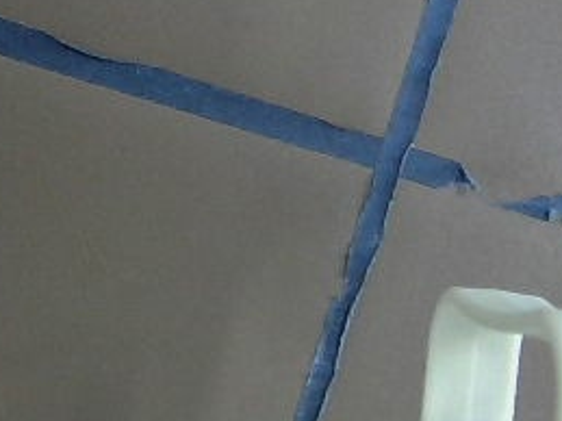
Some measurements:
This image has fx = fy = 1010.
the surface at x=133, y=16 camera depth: 290 millimetres
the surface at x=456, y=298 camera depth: 259 millimetres
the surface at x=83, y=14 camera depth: 286 millimetres
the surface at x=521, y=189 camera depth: 334 millimetres
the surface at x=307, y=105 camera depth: 309 millimetres
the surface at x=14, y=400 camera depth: 297 millimetres
